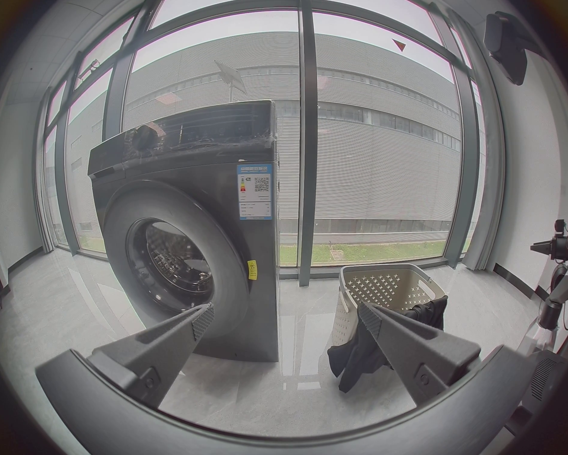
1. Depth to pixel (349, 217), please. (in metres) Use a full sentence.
In this image, the depth of pixel (349, 217) is roughly 1.00 metres.
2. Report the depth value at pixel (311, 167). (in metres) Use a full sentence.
Pixel (311, 167) appears at a camera distance of 0.76 metres.
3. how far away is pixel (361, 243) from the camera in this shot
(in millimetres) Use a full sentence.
The z-distance from the camera to pixel (361, 243) is 1070 millimetres.
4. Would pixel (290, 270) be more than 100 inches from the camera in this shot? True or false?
False.
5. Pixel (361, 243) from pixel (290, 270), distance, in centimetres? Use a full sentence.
As the crow flies, pixel (361, 243) to pixel (290, 270) is 55 centimetres.
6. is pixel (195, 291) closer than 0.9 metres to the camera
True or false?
True.
